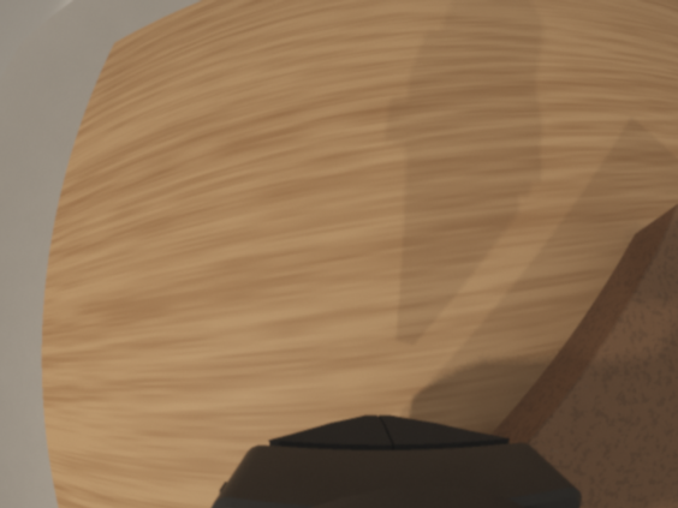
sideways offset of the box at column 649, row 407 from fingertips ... right by 12 cm
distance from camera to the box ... 12 cm
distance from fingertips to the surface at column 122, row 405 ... 18 cm
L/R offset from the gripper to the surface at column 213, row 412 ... left by 9 cm
